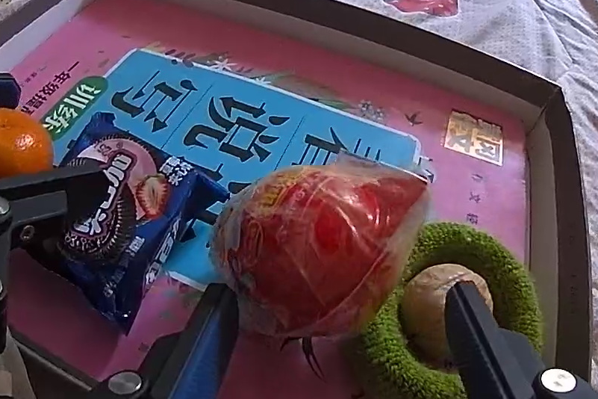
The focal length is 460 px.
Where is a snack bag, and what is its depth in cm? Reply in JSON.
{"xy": [310, 246], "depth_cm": 10.6}
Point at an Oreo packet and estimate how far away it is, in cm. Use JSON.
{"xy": [115, 252], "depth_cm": 13.0}
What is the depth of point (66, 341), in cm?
13.0
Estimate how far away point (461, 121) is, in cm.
24.4
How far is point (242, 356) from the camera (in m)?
0.143
